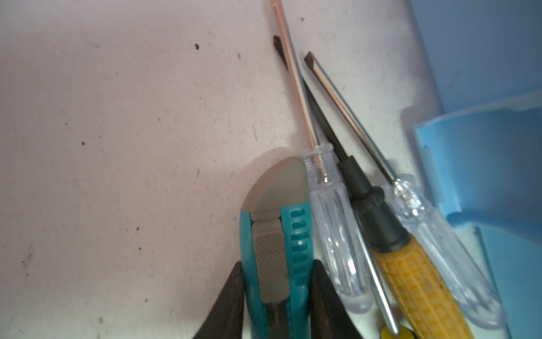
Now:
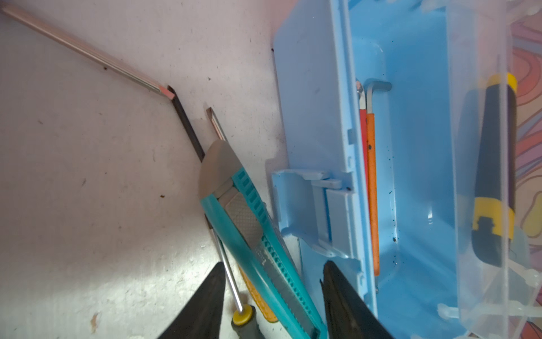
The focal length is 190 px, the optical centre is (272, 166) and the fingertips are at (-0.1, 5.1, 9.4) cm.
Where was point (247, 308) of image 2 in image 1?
[404, 331]
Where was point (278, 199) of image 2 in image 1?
[434, 165]
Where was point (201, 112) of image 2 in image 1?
[299, 66]
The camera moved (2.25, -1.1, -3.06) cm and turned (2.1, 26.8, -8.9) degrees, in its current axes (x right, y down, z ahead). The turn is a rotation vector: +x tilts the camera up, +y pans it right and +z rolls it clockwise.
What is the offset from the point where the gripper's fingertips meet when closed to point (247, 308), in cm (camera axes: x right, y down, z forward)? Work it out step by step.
Match in image 1: (404, 331)
Lens distortion: small
Corrected for the turn = (404, 331) rotated by (-2.1, -26.8, 8.9) degrees = (278, 327)
Shift in x = 278 - 247 = 31 px
Pixels from centre = 278 - 272 = 6 px
Depth = (focal length · move right - pixels from centre · move ahead) / shift = (190 · 2.25 - 6 · (-3.06)) / 31 = (427.5 - (-18.36)) / 31 = 445.86 / 31 = 14.4 cm
Right of the camera ≈ -1.9 cm
Down from the camera ≈ 10.1 cm
Offset = (right, down, depth) - fingertips = (-1.9, 10.1, 14.4) - (-0.1, 5.1, 9.4) = (-1.8, 5.0, 5.0) cm
Is that point where the fingertips would close? no
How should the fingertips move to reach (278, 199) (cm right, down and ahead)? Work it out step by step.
Match in image 1: (434, 165)
Lens distortion: small
Corrected for the turn = (434, 165) rotated by (-2.1, -26.8, 8.9) degrees = (317, 185)
Shift in x = 317 - 278 = 39 px
Pixels from centre = 317 - 272 = 45 px
Depth = (focal length · move right - pixels from centre · move ahead) / shift = (190 · 2.25 - 45 · (-3.06)) / 39 = (427.5 - (-137.7)) / 39 = 565.2 / 39 = 14.5 cm
Right of the camera = (x - centre x) · depth / focal length = (278 - 272) · 14.5 / 190 = 0.5 cm
Down from the camera = (y - centre y) · depth / focal length = (199 - 166) · 14.5 / 190 = 2.5 cm
Offset = (right, down, depth) - fingertips = (0.5, 2.5, 14.5) - (-0.1, 5.1, 9.4) = (0.6, -2.6, 5.1) cm
Is that point where the fingertips would close? no
